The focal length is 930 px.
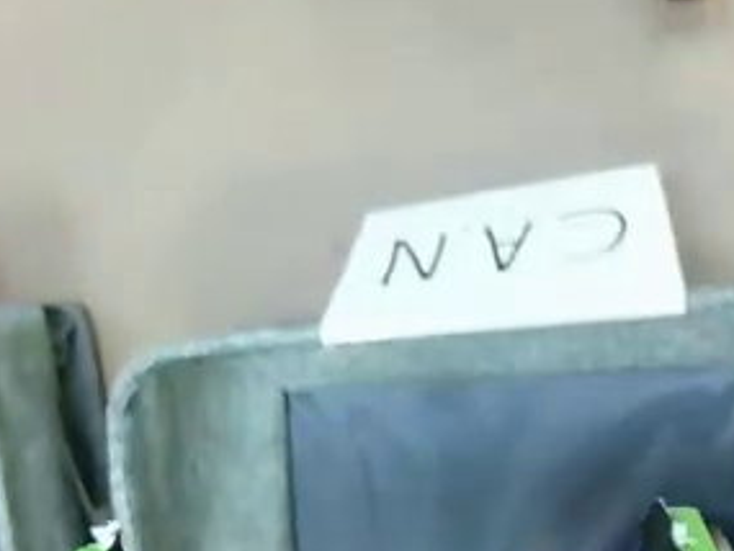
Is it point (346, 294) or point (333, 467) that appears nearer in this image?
point (346, 294)

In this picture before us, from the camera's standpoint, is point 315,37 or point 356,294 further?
point 315,37

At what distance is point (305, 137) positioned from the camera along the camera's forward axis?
409 mm

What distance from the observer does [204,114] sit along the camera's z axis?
0.42 meters

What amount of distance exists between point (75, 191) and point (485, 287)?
0.710ft

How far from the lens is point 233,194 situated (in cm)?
41.6

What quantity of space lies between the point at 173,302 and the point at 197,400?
6.2 centimetres

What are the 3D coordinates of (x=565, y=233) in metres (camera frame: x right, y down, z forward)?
(0.073, -0.016, 0.339)

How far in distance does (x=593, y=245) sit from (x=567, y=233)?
0.53 inches

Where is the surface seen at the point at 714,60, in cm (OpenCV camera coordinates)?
(14.7, -9.2, 37.2)

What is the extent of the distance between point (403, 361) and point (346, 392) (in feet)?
0.10

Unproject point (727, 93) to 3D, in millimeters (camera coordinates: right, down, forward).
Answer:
(152, -78, 371)

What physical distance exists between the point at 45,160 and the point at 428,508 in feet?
0.81

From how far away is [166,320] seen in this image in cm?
42.2

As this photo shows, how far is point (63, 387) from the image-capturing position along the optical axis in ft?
1.34

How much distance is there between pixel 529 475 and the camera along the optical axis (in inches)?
15.25

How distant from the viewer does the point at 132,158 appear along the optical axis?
0.43 meters

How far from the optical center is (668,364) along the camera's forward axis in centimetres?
37.4

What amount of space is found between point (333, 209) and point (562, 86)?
0.368 feet

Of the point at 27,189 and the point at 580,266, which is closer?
the point at 580,266

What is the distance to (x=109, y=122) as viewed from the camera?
42.9cm
